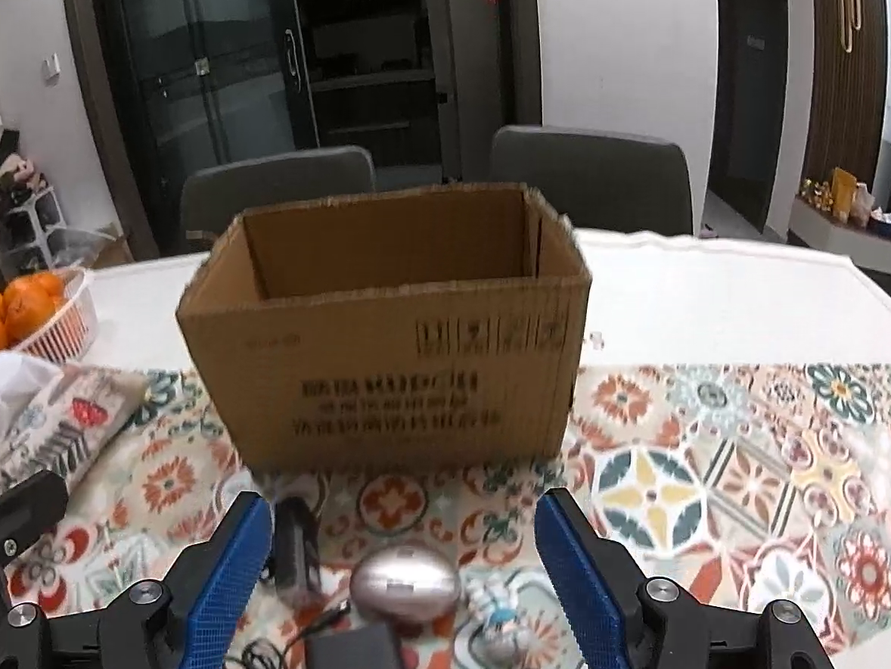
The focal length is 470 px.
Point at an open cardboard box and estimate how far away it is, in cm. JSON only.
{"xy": [394, 369], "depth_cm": 26.1}
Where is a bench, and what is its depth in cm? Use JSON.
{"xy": [734, 301], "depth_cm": 45.0}
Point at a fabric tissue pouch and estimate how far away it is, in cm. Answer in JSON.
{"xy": [46, 421], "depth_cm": 32.1}
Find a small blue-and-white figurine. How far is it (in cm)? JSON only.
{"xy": [499, 611], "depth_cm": 22.3}
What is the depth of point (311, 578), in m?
0.254
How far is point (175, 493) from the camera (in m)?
0.330
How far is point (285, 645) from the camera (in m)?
0.237
